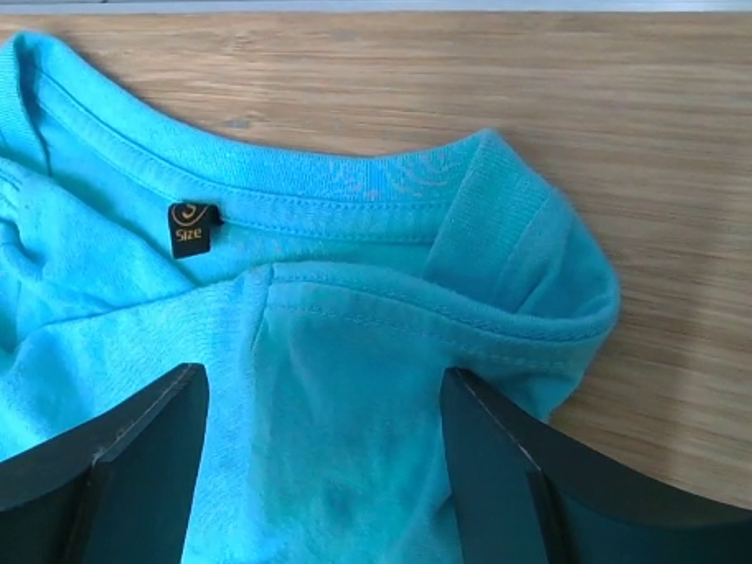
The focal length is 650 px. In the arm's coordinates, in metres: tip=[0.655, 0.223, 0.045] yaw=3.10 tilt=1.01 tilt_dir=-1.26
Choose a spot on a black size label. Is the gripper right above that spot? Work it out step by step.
Black size label: at (192, 221)
Spot straight below the gripper: (332, 380)
Error right in the image ≈ -0.045 m
Error up in the image ≈ 0.041 m
Image right, in the arm's axes = (cos(yaw), sin(yaw)) = (cos(3.10), sin(3.10)) = (-0.999, 0.042)
Image up, in the arm's axes = (-sin(yaw), cos(yaw)) = (-0.042, -0.999)
Move = error right × image right + error up × image up = -0.045 × (-0.999, 0.042) + 0.041 × (-0.042, -0.999) = (0.043, -0.043) m
New position = tip + move = (0.655, 0.223) + (0.043, -0.043) = (0.698, 0.180) m
Distance to move = √(0.043² + (-0.043)²) = 0.061 m
Lined up (within 0.02 m)? 0.061 ≥ 0.02, so no
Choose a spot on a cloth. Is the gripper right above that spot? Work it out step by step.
Cloth: at (353, 279)
Spot straight below the gripper: (332, 380)
Error right in the image ≈ 0.006 m
Error up in the image ≈ 0.023 m
Image right, in the arm's axes = (cos(yaw), sin(yaw)) = (cos(3.10), sin(3.10)) = (-0.999, 0.042)
Image up, in the arm's axes = (-sin(yaw), cos(yaw)) = (-0.042, -0.999)
Move = error right × image right + error up × image up = 0.006 × (-0.999, 0.042) + 0.023 × (-0.042, -0.999) = (-0.007, -0.023) m
New position = tip + move = (0.655, 0.223) + (-0.007, -0.023) = (0.648, 0.200) m
Distance to move = √((-0.007)² + (-0.023)²) = 0.024 m
Lined up (within 0.02 m)? 0.024 ≥ 0.02, so no
